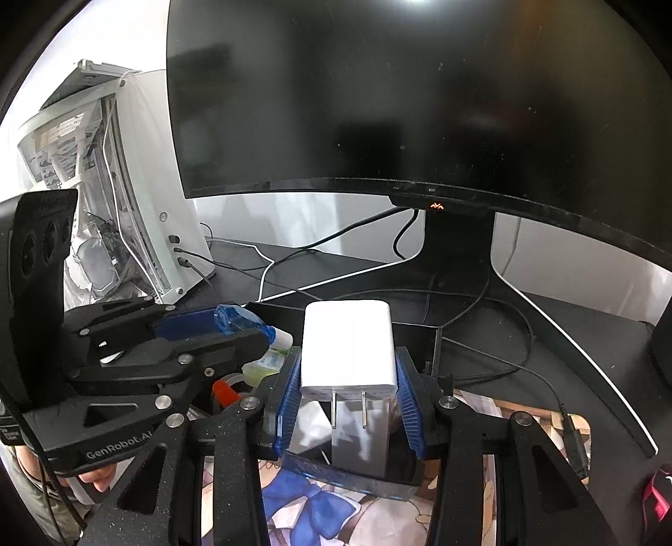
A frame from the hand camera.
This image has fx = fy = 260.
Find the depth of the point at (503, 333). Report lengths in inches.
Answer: 10.3 inches
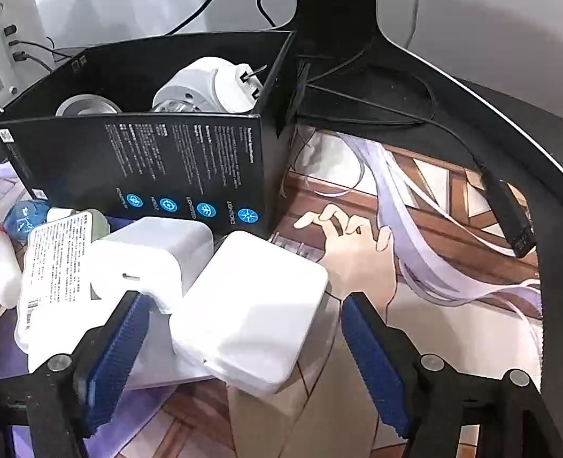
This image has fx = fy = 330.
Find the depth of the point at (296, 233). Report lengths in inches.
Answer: 6.9 inches
